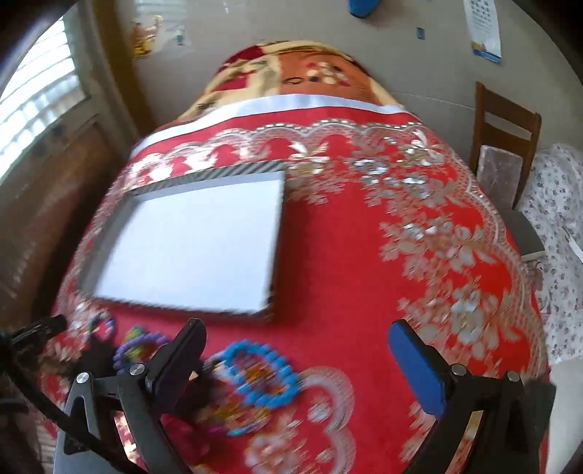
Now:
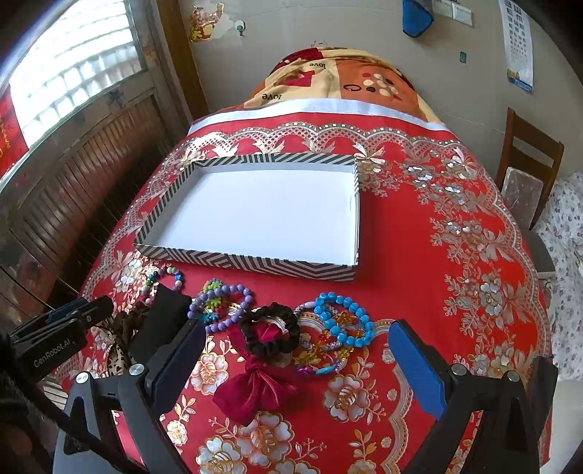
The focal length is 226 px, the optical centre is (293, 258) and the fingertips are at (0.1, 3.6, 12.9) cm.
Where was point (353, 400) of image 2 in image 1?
[279, 460]
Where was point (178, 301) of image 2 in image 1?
[106, 351]
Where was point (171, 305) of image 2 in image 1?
[101, 355]
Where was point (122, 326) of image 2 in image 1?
[69, 373]
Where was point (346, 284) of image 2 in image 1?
[265, 327]
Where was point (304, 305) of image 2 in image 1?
[214, 356]
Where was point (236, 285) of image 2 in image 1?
[155, 333]
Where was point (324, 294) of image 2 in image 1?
[235, 343]
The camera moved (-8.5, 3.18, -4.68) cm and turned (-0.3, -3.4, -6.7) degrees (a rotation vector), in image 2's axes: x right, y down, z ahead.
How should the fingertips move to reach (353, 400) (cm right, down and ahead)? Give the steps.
Match in image 1: (279, 460)
Lens distortion: too large to triangulate
Estimated depth ≈ 18.3 cm
Right of the camera ≈ 5.8 cm
Down from the camera ≈ 13.9 cm
Offset = (right, down, depth) - fingertips = (5.8, 13.9, 18.3) - (0.1, 3.6, 12.9) = (5.7, 10.3, 5.4) cm
Between the fingers? no
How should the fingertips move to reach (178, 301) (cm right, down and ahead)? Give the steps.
Match in image 1: (106, 351)
Lens distortion: too large to triangulate
Estimated depth ≈ 23.6 cm
Right of the camera ≈ -13.5 cm
Down from the camera ≈ 5.0 cm
Offset = (right, down, depth) - fingertips = (-13.5, 5.0, 23.6) - (0.1, 3.6, 12.9) = (-13.6, 1.4, 10.7) cm
Between the fingers? no
